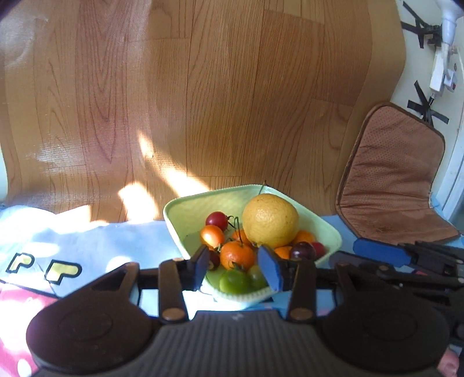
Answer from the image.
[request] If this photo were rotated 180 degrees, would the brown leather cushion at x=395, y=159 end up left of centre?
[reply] yes
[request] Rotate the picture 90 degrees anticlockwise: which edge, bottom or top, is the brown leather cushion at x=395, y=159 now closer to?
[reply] top
